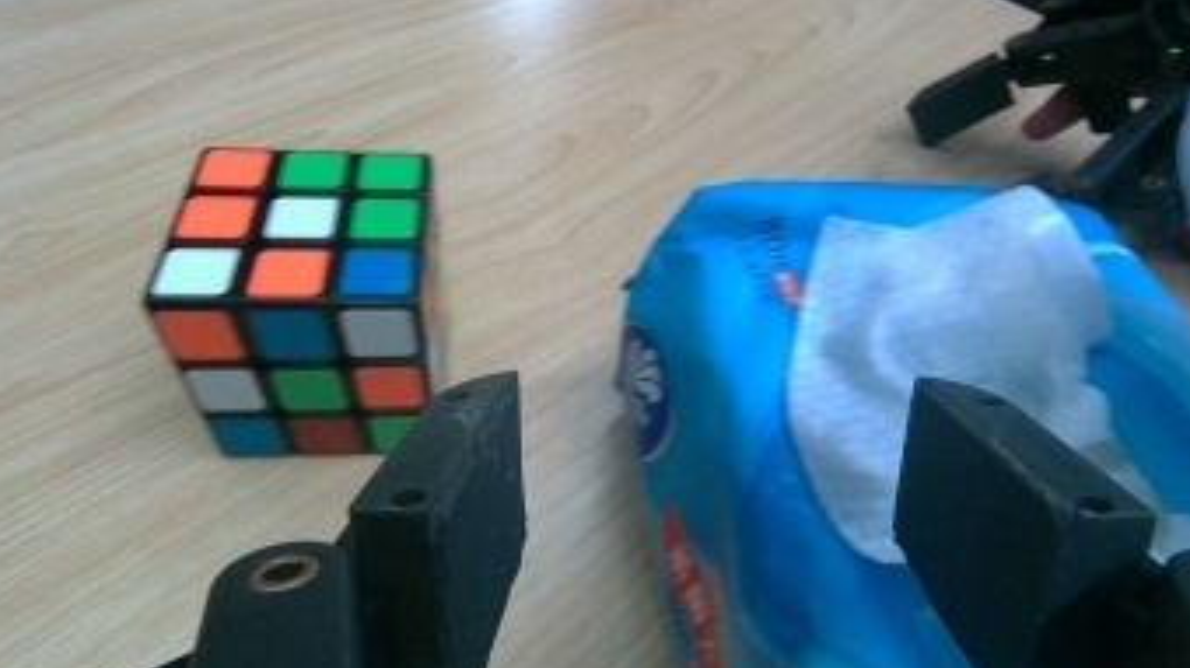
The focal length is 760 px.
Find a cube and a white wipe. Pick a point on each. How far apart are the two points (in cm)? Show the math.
Cube: pixel (292, 295), depth ≈ 16.0 cm
White wipe: pixel (960, 299), depth ≈ 14.7 cm
Difference across the image ≈ 13.6 cm
Depth difference = 16.0 - 14.7 = 1.3 cm
Total distance = sqrt(difference across the image^2 + depth difference^2) = sqrt(13.6^2 + 1.3^2) = 13.7 cm
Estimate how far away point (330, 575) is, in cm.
6.5
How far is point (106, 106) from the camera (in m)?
0.283
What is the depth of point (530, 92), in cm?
32.4
